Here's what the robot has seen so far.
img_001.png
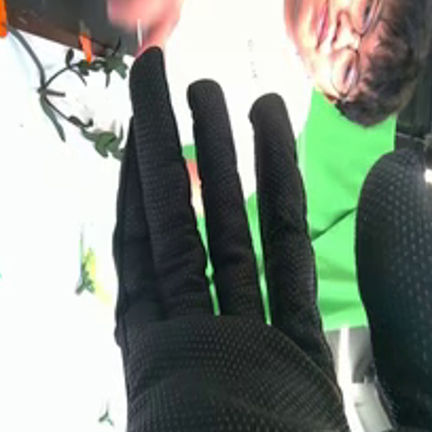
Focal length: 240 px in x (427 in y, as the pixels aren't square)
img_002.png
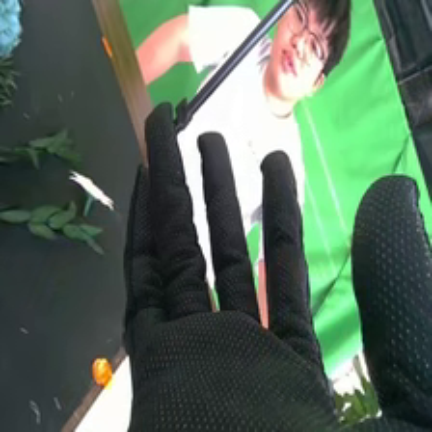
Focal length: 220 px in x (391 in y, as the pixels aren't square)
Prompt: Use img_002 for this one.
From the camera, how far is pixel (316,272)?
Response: 131.9 centimetres

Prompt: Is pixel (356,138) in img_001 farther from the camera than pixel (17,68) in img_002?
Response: yes

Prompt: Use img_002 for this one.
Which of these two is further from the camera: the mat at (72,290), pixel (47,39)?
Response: pixel (47,39)

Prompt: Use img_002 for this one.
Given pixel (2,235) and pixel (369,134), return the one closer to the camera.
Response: pixel (2,235)

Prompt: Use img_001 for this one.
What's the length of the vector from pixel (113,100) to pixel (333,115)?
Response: 119.4 centimetres

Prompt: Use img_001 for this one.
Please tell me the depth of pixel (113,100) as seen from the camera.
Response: 24.2 centimetres

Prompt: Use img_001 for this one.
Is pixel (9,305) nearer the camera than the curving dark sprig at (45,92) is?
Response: yes

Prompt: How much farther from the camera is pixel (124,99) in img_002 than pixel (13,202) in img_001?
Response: 24.8 centimetres

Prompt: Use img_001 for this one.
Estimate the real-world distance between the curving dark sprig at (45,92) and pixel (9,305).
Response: 8.0 centimetres

